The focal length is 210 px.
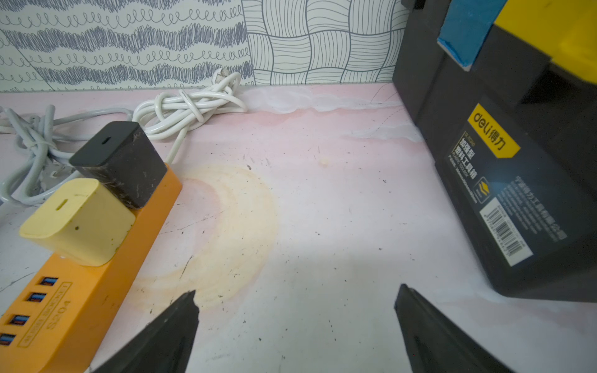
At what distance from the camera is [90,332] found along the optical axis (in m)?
0.143

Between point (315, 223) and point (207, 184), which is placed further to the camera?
point (207, 184)

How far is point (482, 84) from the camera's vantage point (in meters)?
0.166

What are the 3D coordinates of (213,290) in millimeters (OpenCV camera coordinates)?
(-67, 81, 170)

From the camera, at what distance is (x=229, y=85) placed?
1.012 ft

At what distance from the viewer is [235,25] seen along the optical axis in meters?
0.340

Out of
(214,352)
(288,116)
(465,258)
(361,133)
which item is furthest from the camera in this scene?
(288,116)

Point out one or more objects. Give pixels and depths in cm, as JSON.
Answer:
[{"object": "yellow plug", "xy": [78, 222], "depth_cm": 13.2}, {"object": "black plug", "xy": [119, 158], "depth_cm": 15.7}]

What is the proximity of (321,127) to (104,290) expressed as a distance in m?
0.272

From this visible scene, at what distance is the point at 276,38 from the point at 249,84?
91 millimetres

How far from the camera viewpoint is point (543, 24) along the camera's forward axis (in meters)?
0.112

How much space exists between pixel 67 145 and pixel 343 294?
1.310 ft

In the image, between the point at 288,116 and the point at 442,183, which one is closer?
the point at 442,183

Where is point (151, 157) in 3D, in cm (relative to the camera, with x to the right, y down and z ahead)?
(-12.9, -2.2, 18.8)

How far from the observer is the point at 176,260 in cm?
18.6

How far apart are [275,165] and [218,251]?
11.1cm

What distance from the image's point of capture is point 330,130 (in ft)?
0.963

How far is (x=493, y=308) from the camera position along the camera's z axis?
15.6 cm
